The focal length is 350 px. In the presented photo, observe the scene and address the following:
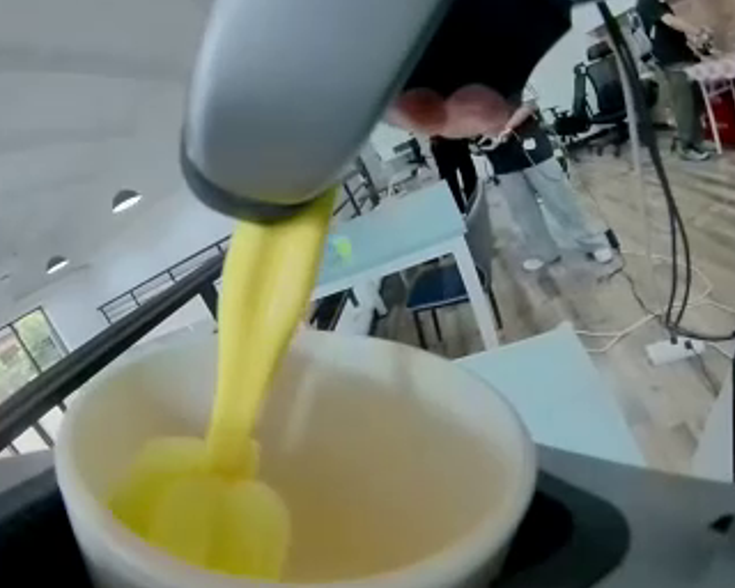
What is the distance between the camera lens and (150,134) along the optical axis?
453.3 centimetres

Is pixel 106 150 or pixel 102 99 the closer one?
pixel 102 99

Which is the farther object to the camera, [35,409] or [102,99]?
[102,99]

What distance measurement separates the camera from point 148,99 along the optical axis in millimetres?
3942

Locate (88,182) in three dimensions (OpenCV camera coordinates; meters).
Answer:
(-4.949, -2.028, 4.733)

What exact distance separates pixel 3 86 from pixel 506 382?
4.382 m

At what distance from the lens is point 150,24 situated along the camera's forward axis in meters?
2.604

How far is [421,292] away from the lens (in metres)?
1.617

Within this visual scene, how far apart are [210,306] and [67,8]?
3.206 metres

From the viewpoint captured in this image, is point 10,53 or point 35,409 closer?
point 35,409

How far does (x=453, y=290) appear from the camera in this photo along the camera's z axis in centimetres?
149.9

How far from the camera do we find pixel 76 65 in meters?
2.381

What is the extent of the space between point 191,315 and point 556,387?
6.095 m

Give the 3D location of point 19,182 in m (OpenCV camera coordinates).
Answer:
(-4.892, -1.600, 3.221)

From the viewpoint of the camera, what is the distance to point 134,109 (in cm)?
390.7

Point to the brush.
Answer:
(244,389)

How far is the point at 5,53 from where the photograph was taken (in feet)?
5.070

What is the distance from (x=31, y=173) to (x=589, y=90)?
8.066 meters
